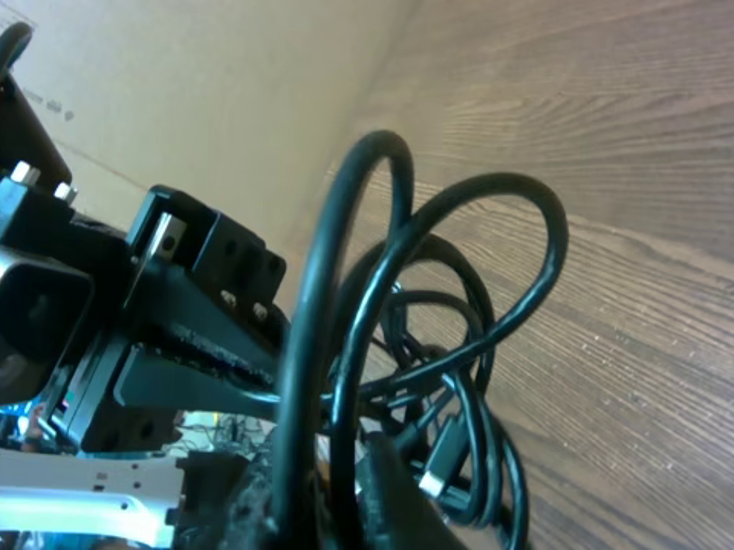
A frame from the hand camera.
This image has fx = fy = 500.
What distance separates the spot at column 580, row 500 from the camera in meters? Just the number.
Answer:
0.331
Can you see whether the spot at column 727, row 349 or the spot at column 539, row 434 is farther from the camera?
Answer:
spot at column 539, row 434
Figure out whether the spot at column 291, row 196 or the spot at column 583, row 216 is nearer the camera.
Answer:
spot at column 583, row 216
